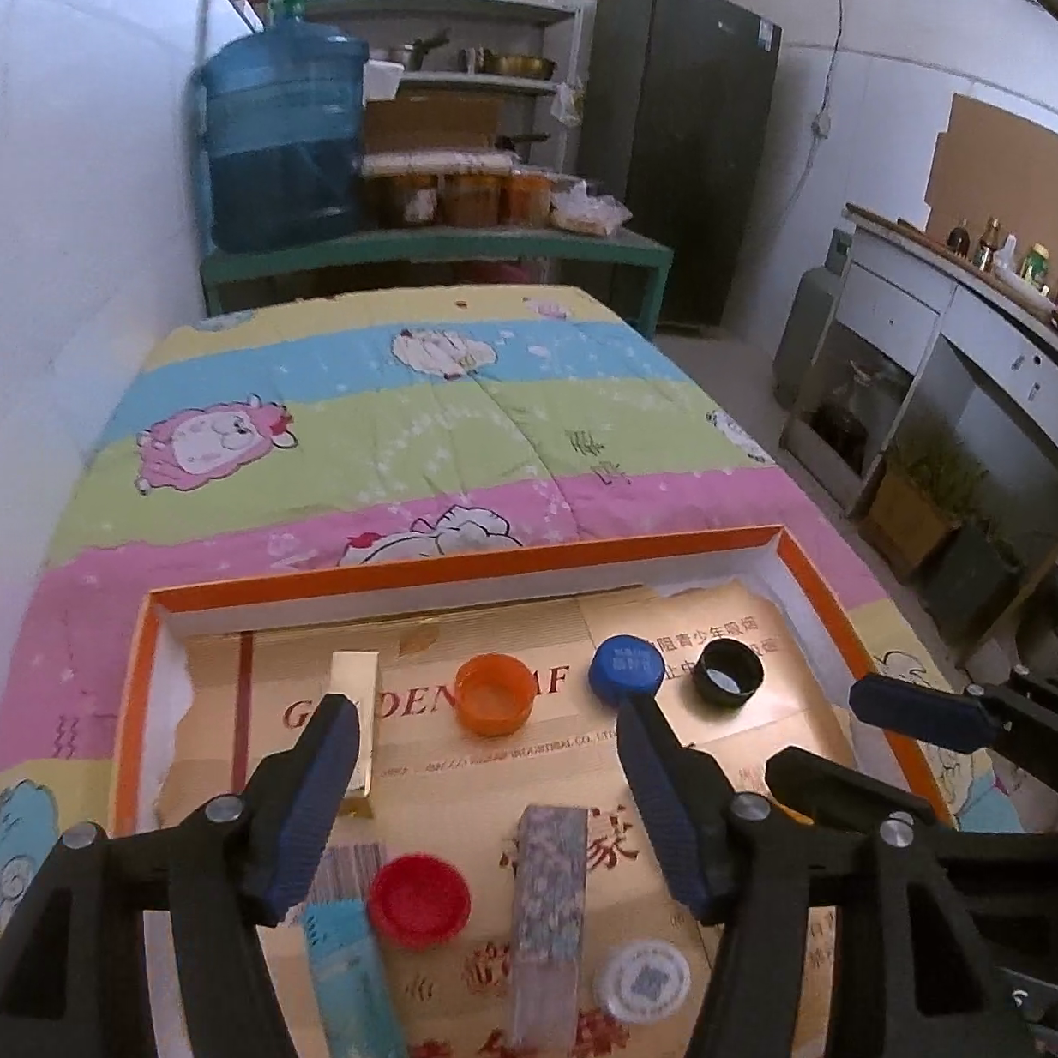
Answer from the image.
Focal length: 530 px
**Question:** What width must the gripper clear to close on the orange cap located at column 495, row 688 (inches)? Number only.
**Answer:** 1.2

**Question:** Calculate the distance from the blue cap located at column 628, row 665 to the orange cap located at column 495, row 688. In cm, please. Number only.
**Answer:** 5.2

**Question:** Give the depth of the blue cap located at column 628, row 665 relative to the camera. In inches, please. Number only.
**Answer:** 7.8

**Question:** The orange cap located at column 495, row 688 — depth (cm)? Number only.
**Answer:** 19.7

